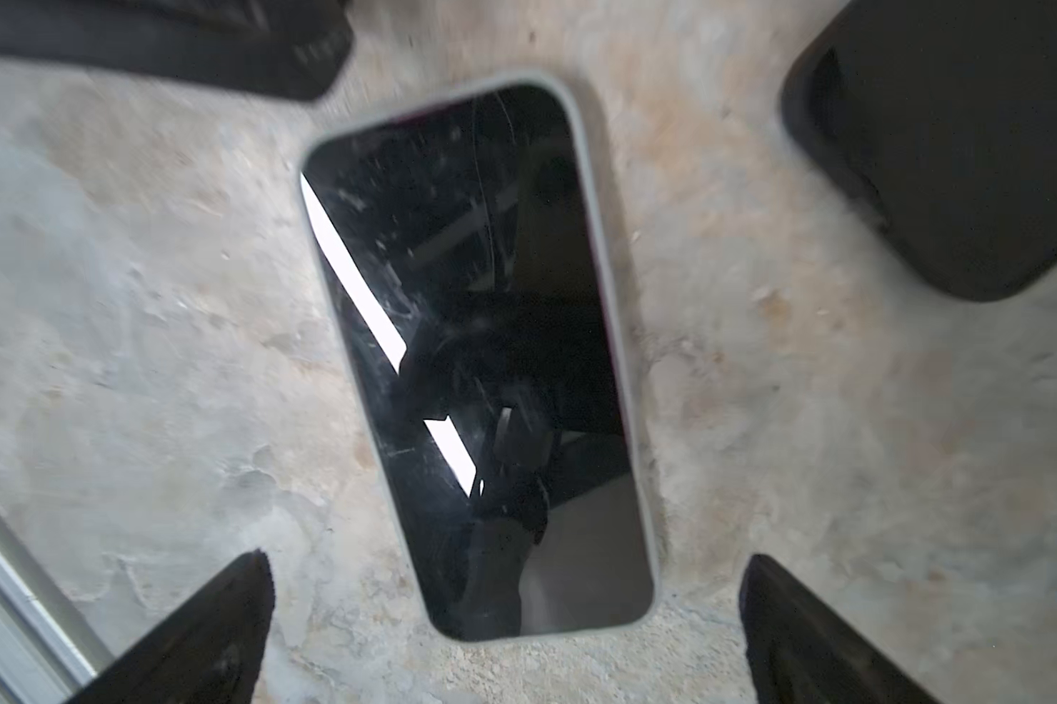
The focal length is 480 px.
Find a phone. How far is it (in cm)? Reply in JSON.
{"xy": [448, 192], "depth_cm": 12.0}
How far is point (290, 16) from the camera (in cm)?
7.8
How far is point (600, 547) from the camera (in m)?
0.141
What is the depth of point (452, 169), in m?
0.119
